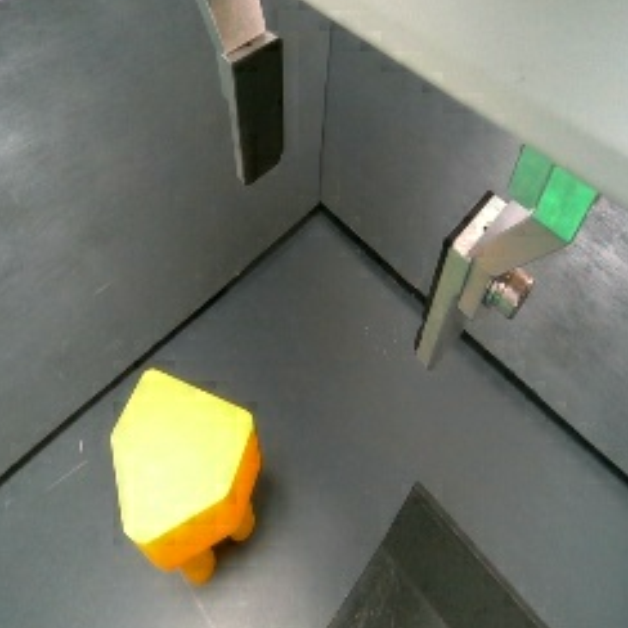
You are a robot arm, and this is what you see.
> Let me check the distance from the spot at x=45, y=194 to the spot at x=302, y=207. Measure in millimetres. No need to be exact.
Looks like 218 millimetres.
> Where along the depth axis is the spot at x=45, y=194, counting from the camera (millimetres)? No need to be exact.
It's roughly 286 millimetres from the lens.
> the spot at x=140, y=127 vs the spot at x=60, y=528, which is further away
It would be the spot at x=140, y=127.
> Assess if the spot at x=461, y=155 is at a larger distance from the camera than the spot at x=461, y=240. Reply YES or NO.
YES
